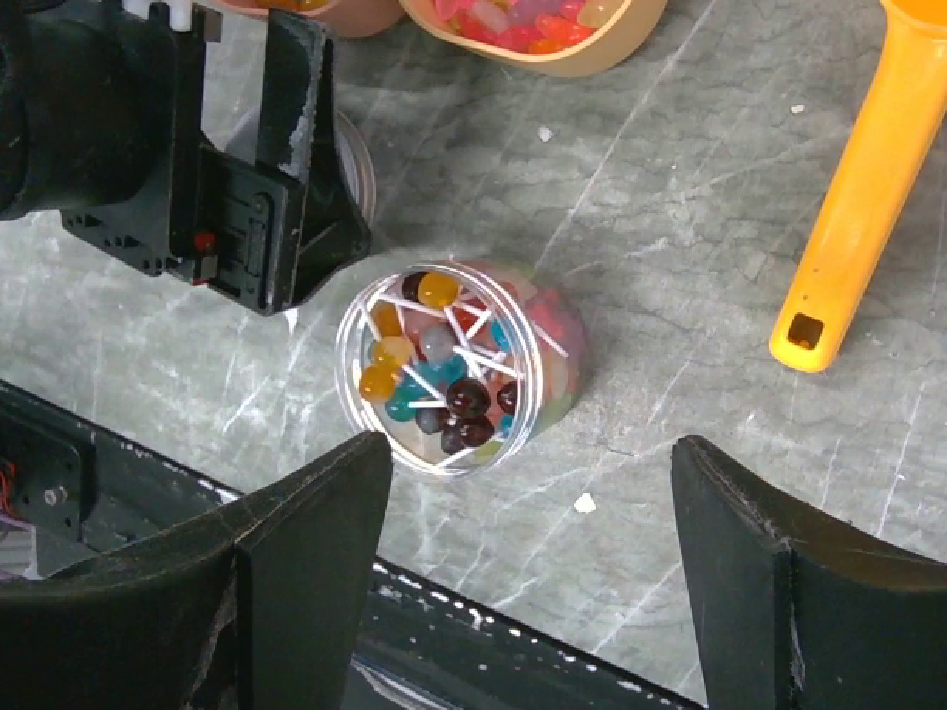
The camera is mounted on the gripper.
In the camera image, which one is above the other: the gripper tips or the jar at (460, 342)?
the jar at (460, 342)
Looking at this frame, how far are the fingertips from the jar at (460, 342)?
106 mm
